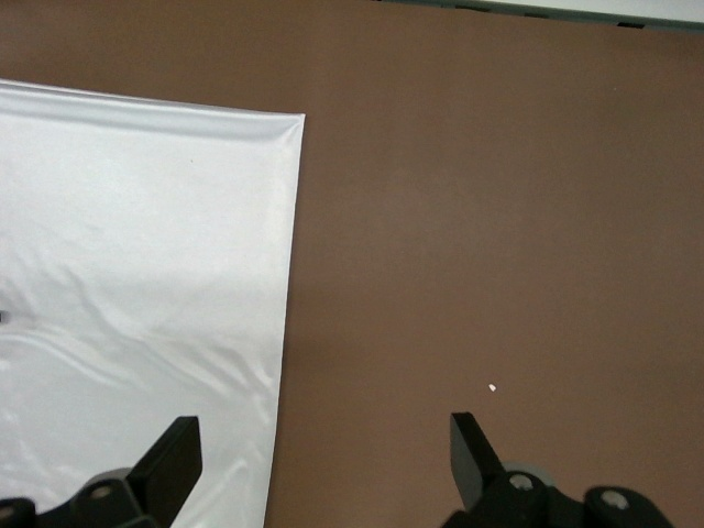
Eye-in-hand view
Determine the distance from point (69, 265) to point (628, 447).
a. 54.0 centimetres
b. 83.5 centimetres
b.

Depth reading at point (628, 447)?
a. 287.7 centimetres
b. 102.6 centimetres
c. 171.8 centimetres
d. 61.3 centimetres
d.

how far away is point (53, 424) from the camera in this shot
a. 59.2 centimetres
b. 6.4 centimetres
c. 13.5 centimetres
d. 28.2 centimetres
a.

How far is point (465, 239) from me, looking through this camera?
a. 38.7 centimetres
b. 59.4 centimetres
b.

